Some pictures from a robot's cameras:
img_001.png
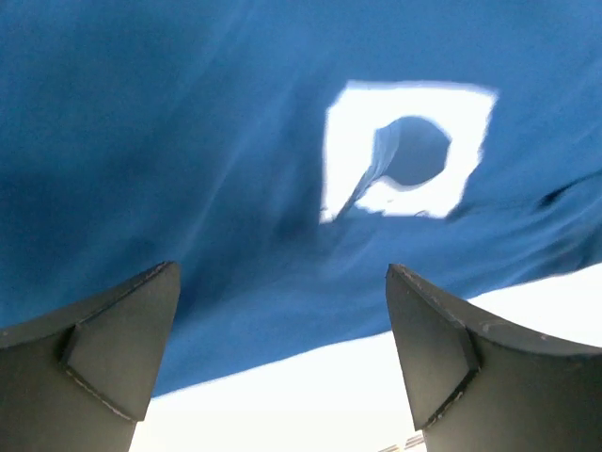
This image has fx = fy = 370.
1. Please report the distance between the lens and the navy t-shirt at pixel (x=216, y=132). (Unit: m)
0.176 m
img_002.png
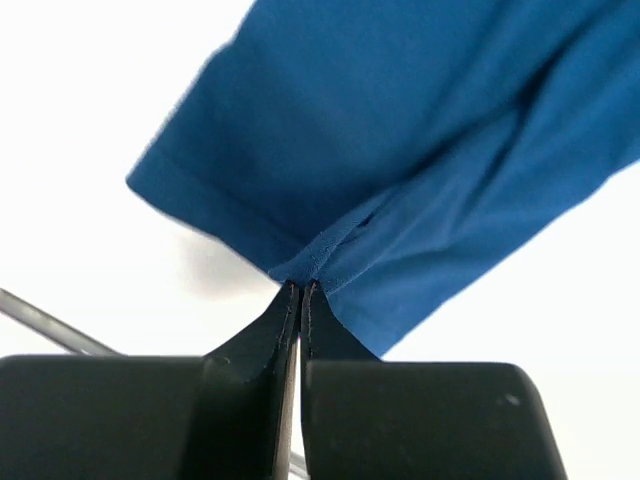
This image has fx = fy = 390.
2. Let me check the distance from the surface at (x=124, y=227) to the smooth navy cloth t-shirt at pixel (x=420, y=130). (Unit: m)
0.158 m
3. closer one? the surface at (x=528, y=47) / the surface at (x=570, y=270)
The surface at (x=528, y=47)
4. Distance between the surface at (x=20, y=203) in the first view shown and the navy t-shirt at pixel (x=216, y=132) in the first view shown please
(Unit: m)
0.090 m
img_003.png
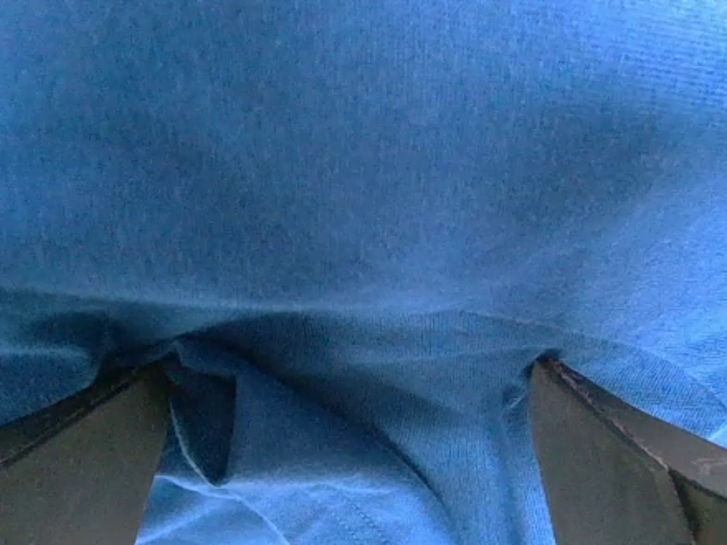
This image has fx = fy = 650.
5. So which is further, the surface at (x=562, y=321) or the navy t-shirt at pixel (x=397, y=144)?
The surface at (x=562, y=321)
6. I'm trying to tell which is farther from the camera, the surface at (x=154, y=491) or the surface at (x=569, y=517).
The surface at (x=154, y=491)
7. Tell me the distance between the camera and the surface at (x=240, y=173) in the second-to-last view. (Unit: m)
0.195 m
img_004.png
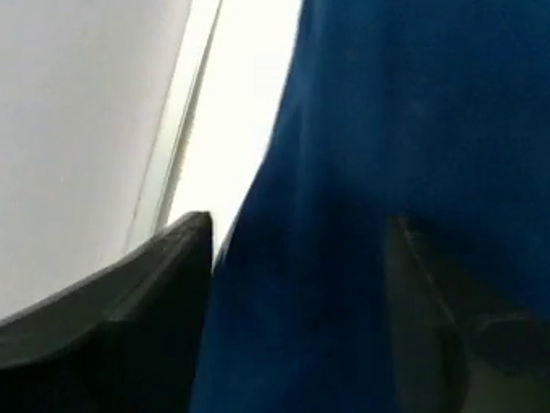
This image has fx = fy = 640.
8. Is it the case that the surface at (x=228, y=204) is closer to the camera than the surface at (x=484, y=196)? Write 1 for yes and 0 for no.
0
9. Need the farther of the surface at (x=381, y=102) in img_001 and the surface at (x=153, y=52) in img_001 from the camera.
The surface at (x=381, y=102) in img_001
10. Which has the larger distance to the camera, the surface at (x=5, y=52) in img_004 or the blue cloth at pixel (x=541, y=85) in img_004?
The surface at (x=5, y=52) in img_004
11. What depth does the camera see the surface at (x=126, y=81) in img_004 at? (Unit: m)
0.218 m
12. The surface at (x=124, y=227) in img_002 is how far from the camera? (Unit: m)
0.204 m
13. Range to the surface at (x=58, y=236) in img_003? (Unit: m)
0.097 m
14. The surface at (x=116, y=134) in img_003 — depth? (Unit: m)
0.092 m
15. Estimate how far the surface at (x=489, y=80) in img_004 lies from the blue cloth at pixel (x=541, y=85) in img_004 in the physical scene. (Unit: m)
0.012 m
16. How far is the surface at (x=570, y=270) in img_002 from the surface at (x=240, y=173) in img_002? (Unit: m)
0.202 m
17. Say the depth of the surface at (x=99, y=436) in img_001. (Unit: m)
0.091 m
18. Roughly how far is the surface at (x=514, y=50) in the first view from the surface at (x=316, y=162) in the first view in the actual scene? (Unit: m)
0.145 m
